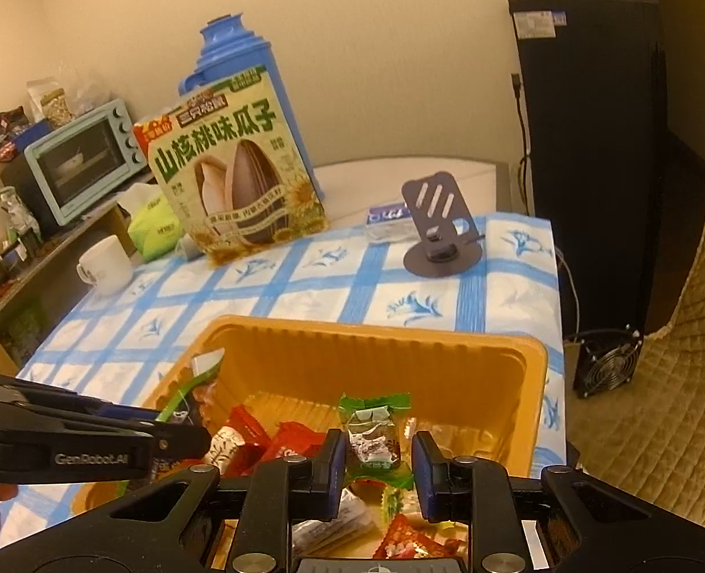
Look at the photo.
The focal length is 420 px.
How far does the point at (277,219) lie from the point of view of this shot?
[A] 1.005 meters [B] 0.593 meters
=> [B] 0.593 meters
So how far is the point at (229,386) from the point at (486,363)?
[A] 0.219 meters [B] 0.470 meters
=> [A] 0.219 meters
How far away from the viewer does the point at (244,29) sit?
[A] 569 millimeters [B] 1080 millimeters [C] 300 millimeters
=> [A] 569 millimeters
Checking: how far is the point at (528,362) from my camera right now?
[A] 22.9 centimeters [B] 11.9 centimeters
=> [A] 22.9 centimeters
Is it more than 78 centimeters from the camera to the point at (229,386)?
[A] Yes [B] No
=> [B] No
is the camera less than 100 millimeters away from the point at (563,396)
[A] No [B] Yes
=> [A] No
